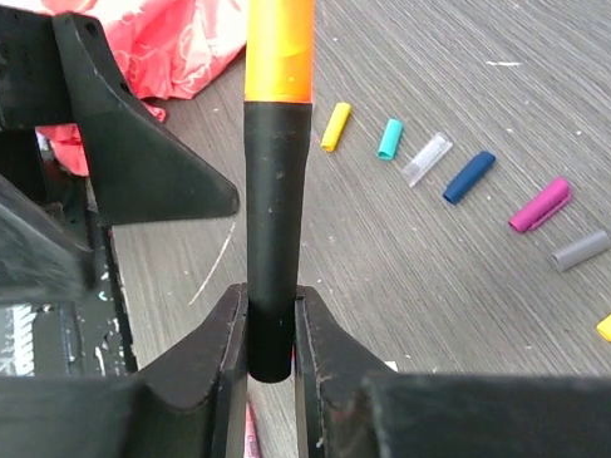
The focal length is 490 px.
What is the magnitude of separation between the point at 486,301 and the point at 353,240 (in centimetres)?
10.3

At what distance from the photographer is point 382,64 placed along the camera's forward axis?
432 millimetres

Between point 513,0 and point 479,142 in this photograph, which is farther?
point 513,0

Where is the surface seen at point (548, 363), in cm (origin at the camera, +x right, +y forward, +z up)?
(13.8, 28.3, -7.6)

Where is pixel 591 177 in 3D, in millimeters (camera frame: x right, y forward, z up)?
(179, 317, 32)

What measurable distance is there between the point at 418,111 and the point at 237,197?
232mm

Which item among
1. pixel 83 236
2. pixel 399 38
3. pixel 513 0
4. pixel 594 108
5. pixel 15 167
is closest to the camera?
pixel 15 167

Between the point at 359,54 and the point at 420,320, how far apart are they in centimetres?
25.1

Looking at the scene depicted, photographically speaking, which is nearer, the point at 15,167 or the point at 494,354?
the point at 15,167

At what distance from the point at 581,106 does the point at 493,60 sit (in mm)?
77

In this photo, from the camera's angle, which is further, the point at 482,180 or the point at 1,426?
the point at 482,180

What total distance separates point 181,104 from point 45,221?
0.43m

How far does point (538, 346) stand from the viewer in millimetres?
289

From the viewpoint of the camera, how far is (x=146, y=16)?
472 millimetres

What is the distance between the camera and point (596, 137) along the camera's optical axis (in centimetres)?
32.7

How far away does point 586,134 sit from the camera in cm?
33.0

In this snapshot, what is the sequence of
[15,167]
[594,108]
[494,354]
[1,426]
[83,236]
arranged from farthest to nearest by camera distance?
[83,236] > [594,108] > [494,354] > [15,167] > [1,426]

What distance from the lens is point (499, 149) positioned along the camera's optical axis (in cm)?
35.2

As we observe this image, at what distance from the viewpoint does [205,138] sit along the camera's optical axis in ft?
1.61

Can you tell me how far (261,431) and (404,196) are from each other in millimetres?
196

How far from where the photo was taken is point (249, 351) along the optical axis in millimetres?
129

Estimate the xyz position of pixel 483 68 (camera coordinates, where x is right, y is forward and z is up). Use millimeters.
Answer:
(136, 386, 123)

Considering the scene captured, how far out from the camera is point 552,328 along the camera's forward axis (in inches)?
11.42
